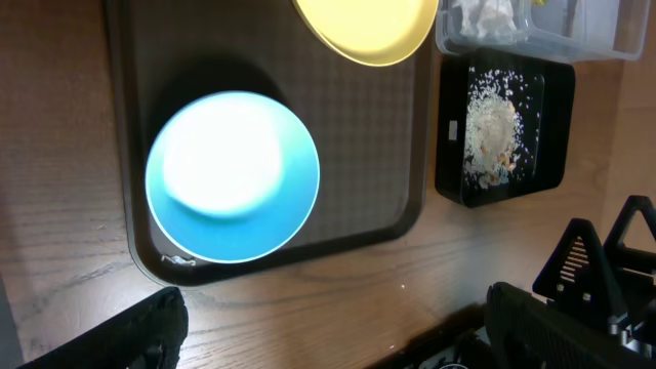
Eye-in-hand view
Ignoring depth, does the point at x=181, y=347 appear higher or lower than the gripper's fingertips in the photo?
lower
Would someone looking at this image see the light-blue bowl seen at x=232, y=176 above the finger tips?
yes
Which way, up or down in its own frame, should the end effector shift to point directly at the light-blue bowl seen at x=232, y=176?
down
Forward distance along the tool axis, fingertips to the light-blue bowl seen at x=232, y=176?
approx. 177mm
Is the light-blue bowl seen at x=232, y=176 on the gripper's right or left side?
left
